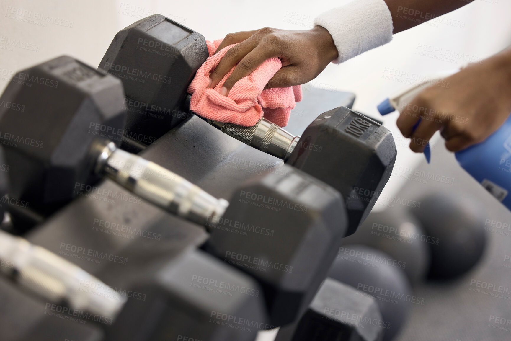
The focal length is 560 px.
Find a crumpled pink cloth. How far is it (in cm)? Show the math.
Position in the image: (242, 94)
Edge pixels: (190, 85), (300, 100)
Apparent size = √((300 − 190)² + (100 − 85)²) = 111 px
Actual size ≈ 10.7 cm
Depth = focal length × actual size ÷ apparent size = 560 × 10.7 ÷ 111 = 54.0 cm
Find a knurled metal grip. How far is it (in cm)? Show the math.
Position in the image: (158, 185)
Edge pixels: (94, 147), (221, 215)
Apparent size = √((221 − 94)² + (215 − 147)²) = 144 px
Actual size ≈ 11.0 cm
Depth = focal length × actual size ÷ apparent size = 560 × 11.0 ÷ 144 = 42.8 cm
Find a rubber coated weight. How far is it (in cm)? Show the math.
Position in the image: (281, 238)
Edge pixels: (280, 325), (285, 165)
Apparent size = √((285 − 280)² + (325 − 165)²) = 160 px
Actual size ≈ 11.3 cm
Depth = focal length × actual size ÷ apparent size = 560 × 11.3 ÷ 160 = 39.5 cm
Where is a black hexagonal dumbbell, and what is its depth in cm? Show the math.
Position in the image: (313, 152)
Edge pixels: (109, 47), (387, 178)
Apparent size = √((387 − 109)² + (178 − 47)²) = 307 px
Actual size ≈ 28.4 cm
Depth = focal length × actual size ÷ apparent size = 560 × 28.4 ÷ 307 = 51.8 cm
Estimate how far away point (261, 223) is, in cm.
39.9
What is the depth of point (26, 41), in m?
0.651
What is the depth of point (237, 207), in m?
0.405
